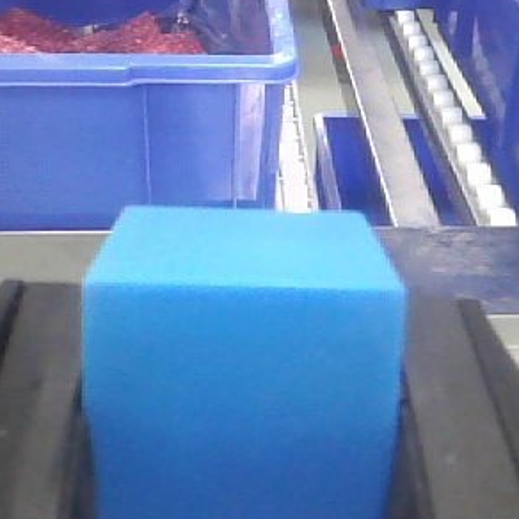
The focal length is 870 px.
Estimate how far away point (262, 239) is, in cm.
9.7
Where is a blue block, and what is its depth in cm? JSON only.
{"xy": [242, 331], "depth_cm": 9.0}
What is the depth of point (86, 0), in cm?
103.2
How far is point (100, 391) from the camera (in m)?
0.094
